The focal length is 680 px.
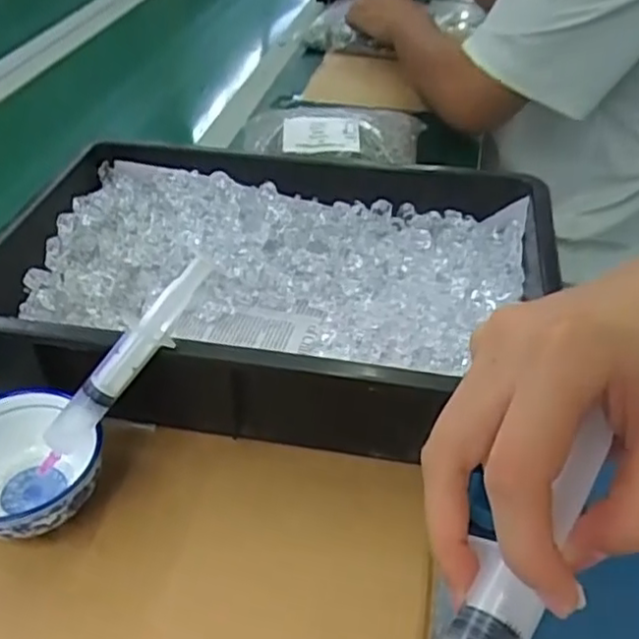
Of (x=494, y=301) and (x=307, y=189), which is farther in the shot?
(x=307, y=189)

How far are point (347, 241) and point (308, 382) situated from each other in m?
0.227

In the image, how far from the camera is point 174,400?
1.504ft

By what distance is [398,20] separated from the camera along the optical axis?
1181 millimetres

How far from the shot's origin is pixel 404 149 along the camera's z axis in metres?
0.761

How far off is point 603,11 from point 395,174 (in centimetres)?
30.0

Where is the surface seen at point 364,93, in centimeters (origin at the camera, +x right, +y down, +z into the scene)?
(7.9, -39.8, 122.0)

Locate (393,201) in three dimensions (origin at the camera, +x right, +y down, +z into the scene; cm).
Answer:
(6.6, -10.6, 61.4)

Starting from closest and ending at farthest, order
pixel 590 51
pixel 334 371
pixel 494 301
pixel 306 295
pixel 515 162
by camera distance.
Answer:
pixel 334 371 → pixel 494 301 → pixel 306 295 → pixel 590 51 → pixel 515 162

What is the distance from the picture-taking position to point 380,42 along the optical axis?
117.9 cm

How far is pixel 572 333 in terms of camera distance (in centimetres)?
19.4

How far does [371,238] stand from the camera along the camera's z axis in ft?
2.001

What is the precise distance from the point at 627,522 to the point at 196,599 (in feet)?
0.887

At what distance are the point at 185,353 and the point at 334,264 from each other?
221mm

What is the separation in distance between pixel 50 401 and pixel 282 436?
155 mm

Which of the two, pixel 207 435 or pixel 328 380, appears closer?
pixel 328 380

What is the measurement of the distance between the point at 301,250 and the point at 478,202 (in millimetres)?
159

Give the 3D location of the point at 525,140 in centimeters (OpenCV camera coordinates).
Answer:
(24.0, -20.9, 80.7)

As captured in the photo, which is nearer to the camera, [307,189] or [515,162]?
[307,189]

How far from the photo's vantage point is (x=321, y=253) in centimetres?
60.8

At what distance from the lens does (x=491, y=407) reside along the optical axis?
0.205 meters

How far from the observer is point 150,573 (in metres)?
0.400

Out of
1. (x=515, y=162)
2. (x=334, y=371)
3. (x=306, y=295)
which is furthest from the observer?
(x=515, y=162)
